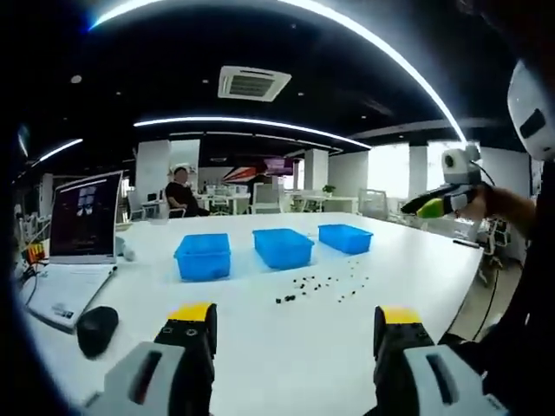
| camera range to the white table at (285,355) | 0.17 m. |
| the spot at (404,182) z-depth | 4.16 m. |
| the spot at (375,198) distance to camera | 2.31 m. |
